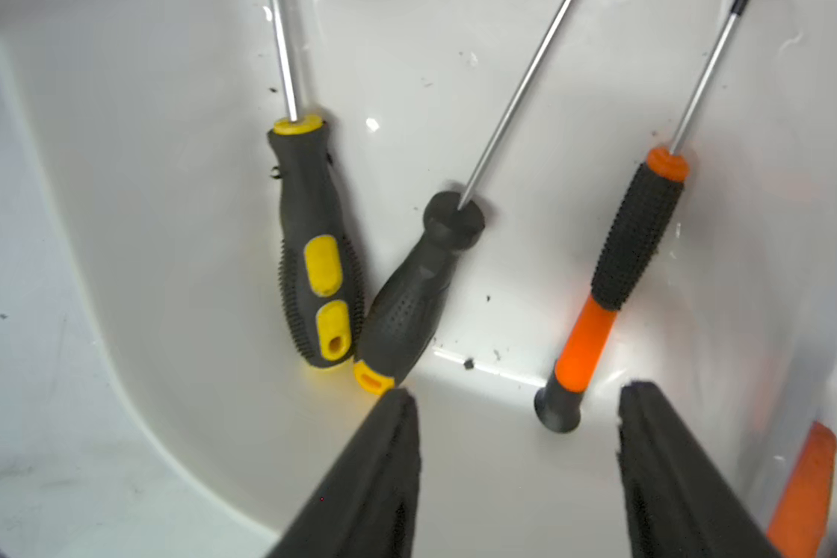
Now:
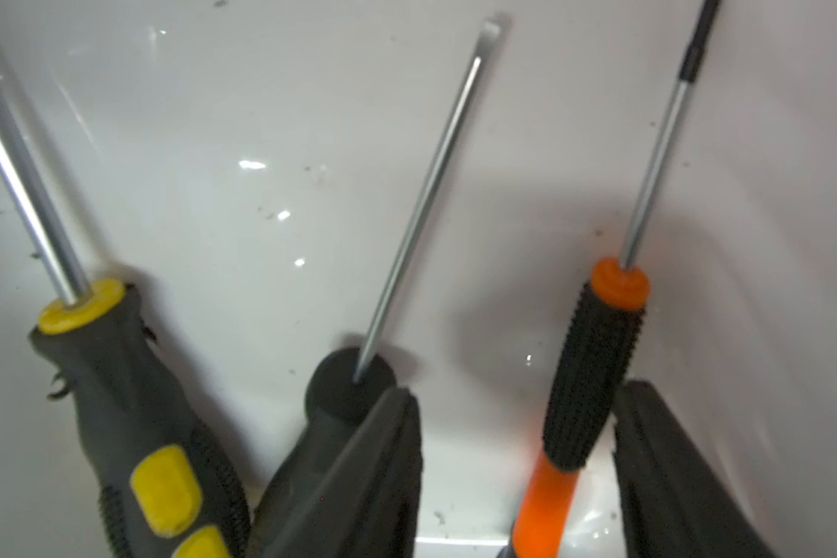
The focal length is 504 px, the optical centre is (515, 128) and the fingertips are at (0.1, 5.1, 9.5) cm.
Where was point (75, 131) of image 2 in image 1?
[312, 11]
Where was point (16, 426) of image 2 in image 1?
[239, 202]
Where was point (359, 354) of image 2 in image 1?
[460, 196]
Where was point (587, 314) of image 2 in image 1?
[640, 183]
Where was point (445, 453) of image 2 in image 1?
[507, 302]
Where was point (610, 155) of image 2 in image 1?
[667, 76]
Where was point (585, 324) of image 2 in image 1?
[638, 190]
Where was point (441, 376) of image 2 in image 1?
[519, 223]
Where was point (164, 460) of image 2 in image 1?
[325, 243]
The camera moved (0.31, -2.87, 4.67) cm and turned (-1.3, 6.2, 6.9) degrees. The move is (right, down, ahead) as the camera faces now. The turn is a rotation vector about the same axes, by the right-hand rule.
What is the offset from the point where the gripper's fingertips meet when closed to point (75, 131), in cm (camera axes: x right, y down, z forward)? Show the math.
In image 1: (312, 11)
Lens distortion: small
With the camera's turn undone = (312, 11) rotated by (1.3, -6.2, -6.9) degrees = (230, 22)
Shift in x = 230 - 75 = 155 px
Pixels from centre = 230 - 515 = -285 px
Depth = (focal length * move right - pixels from centre * move ahead) / shift = (504 * 0.31 - (-285) * 4.67) / 155 = (156.24 - (-1330.95)) / 155 = 1487.19 / 155 = 9.6 cm
Right of the camera = (x - centre x) * depth / focal length = (75 - 515) * 9.6 / 504 = -8.4 cm
Down from the camera = (y - centre y) * depth / focal length = (131 - 128) * 9.6 / 504 = 0.1 cm
From the fingertips = (right, down, depth) - fingertips = (-8.4, 0.1, 9.6) - (0.1, 5.1, 9.5) = (-8.5, -5.0, 0.1) cm
If I closed now, would that point be between the fingertips? no
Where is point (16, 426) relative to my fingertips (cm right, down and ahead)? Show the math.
In image 1: (239, 202)
Lens distortion: small
With the camera's turn undone = (239, 202) rotated by (1.3, -6.2, -6.9) degrees = (176, 233)
Shift in y = 233 - 426 = -193 px
Pixels from centre = 233 - 128 = 105 px
Depth = (focal length * move down - pixels from centre * move ahead) / shift = (504 * (-2.87) - 105 * 4.67) / (-193) = (-1446.48 - 490.35) / (-193) = -1936.83 / (-193) = 10.0 cm
Right of the camera: about -10.0 cm
Down from the camera: about 5.5 cm
From the fingertips = (right, down, depth) - fingertips = (-10.0, 5.5, 10.0) - (0.1, 5.1, 9.5) = (-10.1, 0.4, 0.5) cm
If I closed now, would that point be between the fingertips? no
